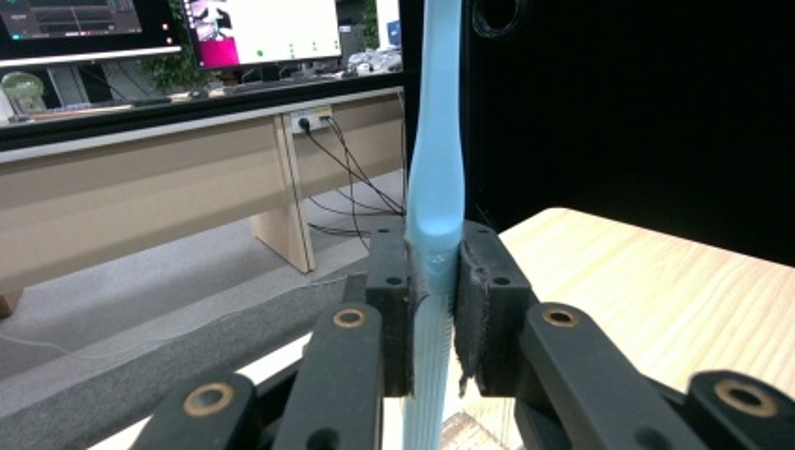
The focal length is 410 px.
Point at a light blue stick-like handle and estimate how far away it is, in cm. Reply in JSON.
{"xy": [434, 218], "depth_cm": 8.9}
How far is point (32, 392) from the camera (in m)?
1.273
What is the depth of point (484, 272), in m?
0.081
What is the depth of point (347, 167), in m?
1.697
